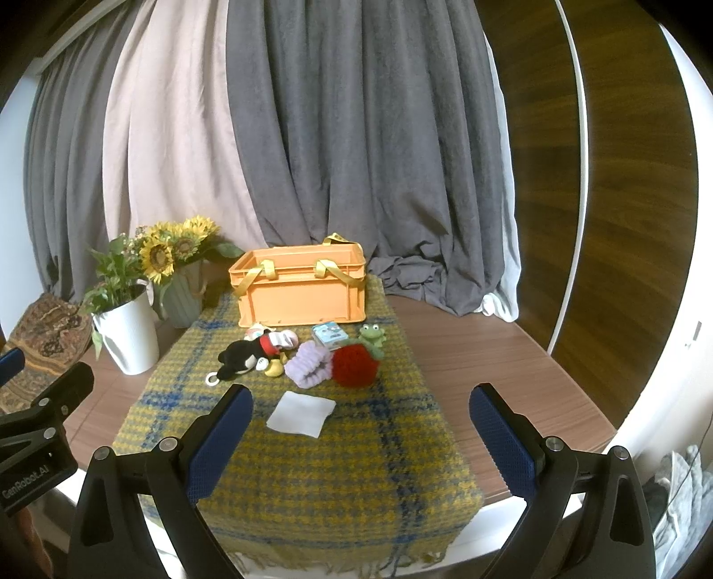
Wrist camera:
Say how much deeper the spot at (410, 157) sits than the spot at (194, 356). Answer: roughly 4 in
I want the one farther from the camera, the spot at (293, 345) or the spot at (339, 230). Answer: the spot at (339, 230)
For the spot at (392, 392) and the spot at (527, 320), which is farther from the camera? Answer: the spot at (527, 320)
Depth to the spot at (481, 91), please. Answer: roughly 17 in
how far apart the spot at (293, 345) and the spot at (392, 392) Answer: roughly 8 in
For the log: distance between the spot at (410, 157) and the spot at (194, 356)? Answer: roughly 26 in
